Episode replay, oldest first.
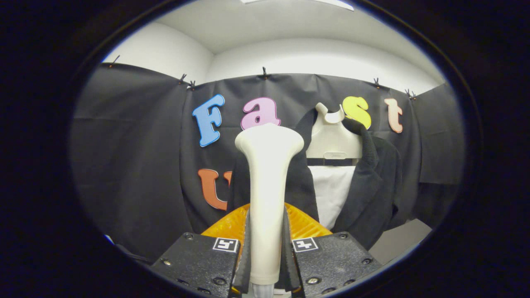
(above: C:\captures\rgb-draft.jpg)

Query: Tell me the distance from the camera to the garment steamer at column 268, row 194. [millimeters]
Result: 114 millimetres
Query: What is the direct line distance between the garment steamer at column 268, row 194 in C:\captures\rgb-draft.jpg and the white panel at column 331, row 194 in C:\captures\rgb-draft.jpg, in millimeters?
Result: 164 millimetres
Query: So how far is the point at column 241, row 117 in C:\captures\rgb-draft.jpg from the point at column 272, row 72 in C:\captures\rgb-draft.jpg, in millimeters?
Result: 466 millimetres
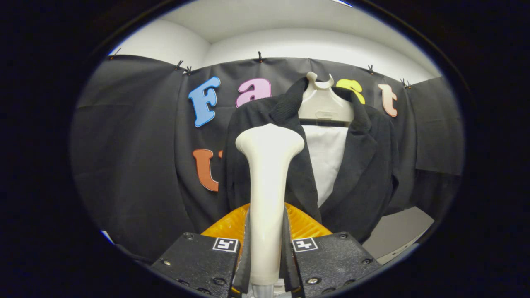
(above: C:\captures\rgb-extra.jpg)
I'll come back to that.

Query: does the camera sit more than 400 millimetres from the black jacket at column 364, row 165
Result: no
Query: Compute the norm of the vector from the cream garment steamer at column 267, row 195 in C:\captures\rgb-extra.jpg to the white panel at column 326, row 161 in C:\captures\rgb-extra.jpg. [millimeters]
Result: 160 millimetres
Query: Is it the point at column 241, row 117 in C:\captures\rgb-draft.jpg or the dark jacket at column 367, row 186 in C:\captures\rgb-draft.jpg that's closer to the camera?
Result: the dark jacket at column 367, row 186 in C:\captures\rgb-draft.jpg
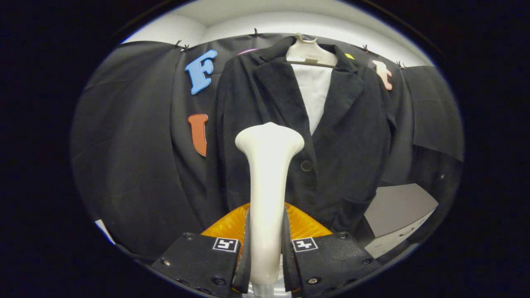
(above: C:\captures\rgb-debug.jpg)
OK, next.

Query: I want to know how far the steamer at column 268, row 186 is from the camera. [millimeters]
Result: 117 millimetres
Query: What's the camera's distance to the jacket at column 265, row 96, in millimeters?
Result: 224 millimetres
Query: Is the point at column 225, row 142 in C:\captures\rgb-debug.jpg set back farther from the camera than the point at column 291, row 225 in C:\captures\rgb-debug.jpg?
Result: yes
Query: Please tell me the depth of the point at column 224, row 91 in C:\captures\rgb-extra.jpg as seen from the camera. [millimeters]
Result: 694 millimetres
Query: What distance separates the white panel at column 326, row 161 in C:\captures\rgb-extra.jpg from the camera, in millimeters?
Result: 229 millimetres
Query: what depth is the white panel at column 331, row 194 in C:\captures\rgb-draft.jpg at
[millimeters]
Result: 217 millimetres
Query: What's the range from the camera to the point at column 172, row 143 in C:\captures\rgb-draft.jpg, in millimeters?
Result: 664 millimetres
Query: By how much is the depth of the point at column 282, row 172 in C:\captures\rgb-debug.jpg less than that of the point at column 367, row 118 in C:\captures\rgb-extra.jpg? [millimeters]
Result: 83 millimetres
